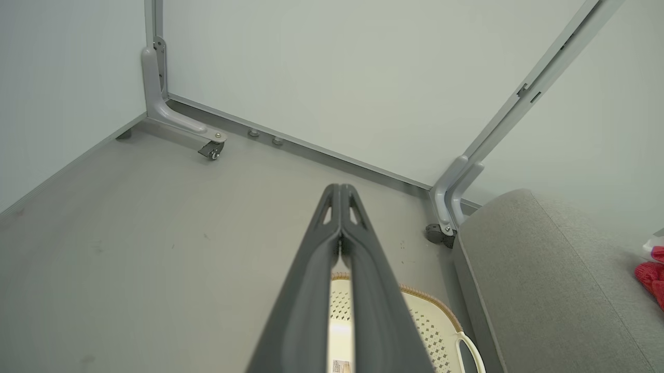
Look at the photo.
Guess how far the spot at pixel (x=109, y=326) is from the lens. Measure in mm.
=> 418 mm
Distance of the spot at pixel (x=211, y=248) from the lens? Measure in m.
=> 0.587 m
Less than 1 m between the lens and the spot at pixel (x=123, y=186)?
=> yes
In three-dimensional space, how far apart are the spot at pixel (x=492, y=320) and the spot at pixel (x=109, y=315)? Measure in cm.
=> 76.4 cm
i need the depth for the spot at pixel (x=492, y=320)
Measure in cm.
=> 54.8 cm
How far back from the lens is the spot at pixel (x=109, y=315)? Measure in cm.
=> 42.8 cm
